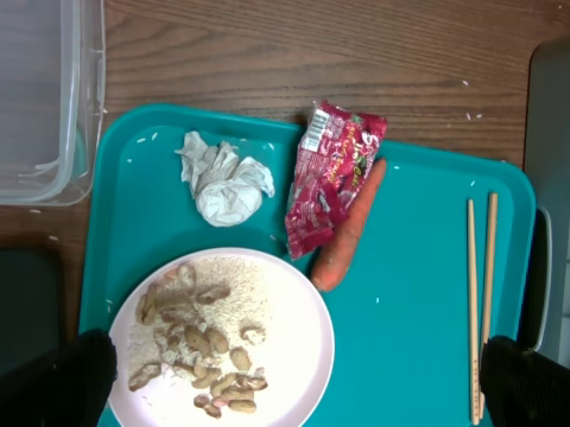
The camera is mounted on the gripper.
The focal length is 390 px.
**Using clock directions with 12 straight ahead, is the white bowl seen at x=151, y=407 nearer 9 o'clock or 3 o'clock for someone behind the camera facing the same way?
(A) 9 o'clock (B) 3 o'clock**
A

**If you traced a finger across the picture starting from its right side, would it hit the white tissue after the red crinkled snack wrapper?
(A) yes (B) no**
A

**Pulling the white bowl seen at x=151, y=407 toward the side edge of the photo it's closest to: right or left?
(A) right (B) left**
B

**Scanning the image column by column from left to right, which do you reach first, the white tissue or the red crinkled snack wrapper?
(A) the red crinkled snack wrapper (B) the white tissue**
B

